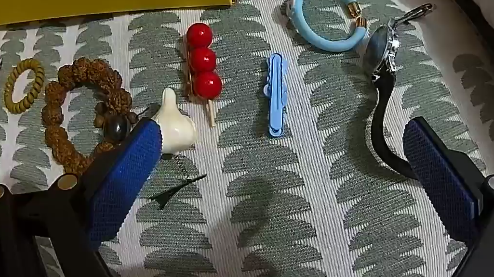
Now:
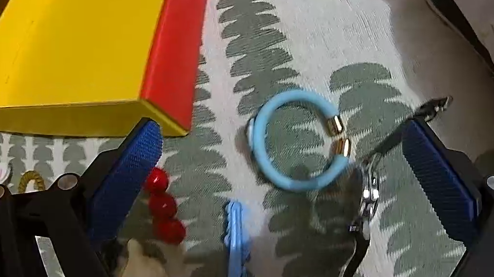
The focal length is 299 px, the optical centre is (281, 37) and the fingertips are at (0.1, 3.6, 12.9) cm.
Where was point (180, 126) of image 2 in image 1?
out of view
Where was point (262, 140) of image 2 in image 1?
[300, 7]
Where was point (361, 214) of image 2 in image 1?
[386, 58]
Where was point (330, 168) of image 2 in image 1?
[352, 36]
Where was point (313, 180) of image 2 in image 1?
[339, 42]
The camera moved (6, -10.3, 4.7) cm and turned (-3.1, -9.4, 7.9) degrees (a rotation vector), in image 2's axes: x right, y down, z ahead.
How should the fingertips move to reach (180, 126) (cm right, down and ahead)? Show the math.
Same point in image 1: out of view, so can't triangulate
Depth ≈ 18.2 cm
Right of the camera ≈ -6.6 cm
Down from the camera ≈ 5.9 cm
Offset = (right, down, depth) - fingertips = (-6.6, 5.9, 18.2) - (0.1, 3.6, 12.9) = (-6.7, 2.3, 5.3) cm
Between the fingers? no
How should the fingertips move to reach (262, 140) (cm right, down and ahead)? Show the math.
Same point in image 1: (300, 7)
Lens distortion: small
With the camera's turn undone = (300, 7) rotated by (3.1, 9.4, -7.9) degrees = (345, -16)
Parallax in y = -16 - 140 = -156 px
Pixels from centre = -16 - 37 = -53 px
Depth = (focal length * move down - pixels from centre * move ahead) / parallax = (299 * (-10.3) - (-53) * 4.7) / (-156) = (-3079.7 - (-249.1)) / (-156) = -2830.6 / (-156) = 18.1 cm
Right of the camera ≈ -1.2 cm
Down from the camera ≈ 6.5 cm
Offset = (right, down, depth) - fingertips = (-1.2, 6.5, 18.1) - (0.1, 3.6, 12.9) = (-1.3, 2.9, 5.2) cm
Between the fingers? no
